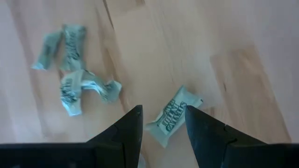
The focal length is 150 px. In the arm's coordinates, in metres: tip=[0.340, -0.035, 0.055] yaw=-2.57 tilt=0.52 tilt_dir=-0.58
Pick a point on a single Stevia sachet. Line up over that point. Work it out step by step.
Single Stevia sachet: pixel (172, 116)
Where the gripper would land: (171, 109)
Gap right in the picture ≈ 0.002 m
Gap up in the picture ≈ -0.007 m
Picture right, in the arm's axes = (cos(yaw), sin(yaw)) = (cos(-2.57), sin(-2.57)) = (-0.841, -0.541)
Picture up, in the arm's axes = (-sin(yaw), cos(yaw)) = (0.541, -0.841)
Move = gap right × picture right + gap up × picture up = 0.002 × (-0.841, -0.541) + (-0.007) × (0.541, -0.841) = (-0.005, 0.005) m
New position = tip + move = (0.340, -0.035) + (-0.005, 0.005) = (0.335, -0.030) m
Length of the move = √((-0.005)² + 0.005²) = 0.007 m
Lined up to begin with (within 0.02 m)? 0.007 < 0.02, so yes
